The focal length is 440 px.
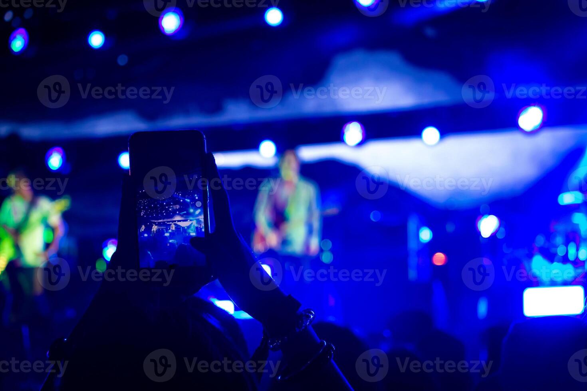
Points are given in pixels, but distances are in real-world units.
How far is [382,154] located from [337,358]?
4.63 meters

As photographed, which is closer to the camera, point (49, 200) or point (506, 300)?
point (506, 300)

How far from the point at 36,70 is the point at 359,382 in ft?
17.5

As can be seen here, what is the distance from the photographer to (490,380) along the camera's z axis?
154 cm

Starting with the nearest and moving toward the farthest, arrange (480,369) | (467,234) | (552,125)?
(480,369)
(552,125)
(467,234)

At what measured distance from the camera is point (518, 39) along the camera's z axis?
194 inches

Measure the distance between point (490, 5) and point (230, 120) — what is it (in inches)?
128

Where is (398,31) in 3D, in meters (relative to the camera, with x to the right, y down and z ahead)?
(1.20, -1.88, 5.04)

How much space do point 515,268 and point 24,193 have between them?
20.4ft

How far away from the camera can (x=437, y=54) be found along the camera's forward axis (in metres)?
5.09

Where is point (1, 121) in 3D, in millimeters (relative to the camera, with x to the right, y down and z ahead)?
(-4156, -1050, 6270)

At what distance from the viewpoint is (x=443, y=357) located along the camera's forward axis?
213cm

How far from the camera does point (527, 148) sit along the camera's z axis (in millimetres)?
5652

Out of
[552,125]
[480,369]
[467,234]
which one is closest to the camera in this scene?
[480,369]

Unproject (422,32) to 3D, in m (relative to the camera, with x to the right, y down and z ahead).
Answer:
(1.47, -1.85, 5.01)

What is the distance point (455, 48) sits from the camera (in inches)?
197

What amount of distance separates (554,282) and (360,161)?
2706 millimetres

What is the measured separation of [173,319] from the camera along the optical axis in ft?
2.09

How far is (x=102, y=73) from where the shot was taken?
533cm

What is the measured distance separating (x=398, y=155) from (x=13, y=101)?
5313mm

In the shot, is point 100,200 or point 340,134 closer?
point 340,134

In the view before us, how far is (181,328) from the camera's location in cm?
63

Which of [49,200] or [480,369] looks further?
[49,200]
